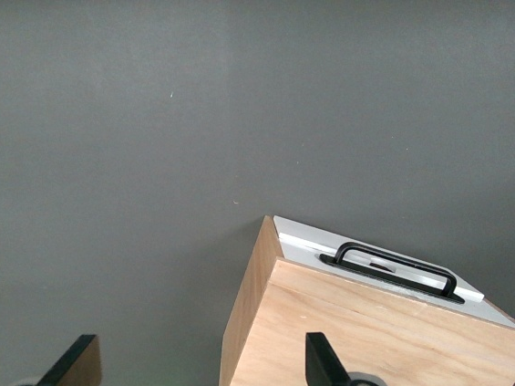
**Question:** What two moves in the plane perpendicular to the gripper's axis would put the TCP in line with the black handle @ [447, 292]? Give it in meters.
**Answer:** 0.307 meters to the right and 0.058 meters down.

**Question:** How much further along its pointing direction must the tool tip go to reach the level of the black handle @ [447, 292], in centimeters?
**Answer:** 30.4 centimeters.

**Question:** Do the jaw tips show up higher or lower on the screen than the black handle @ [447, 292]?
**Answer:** Lower.

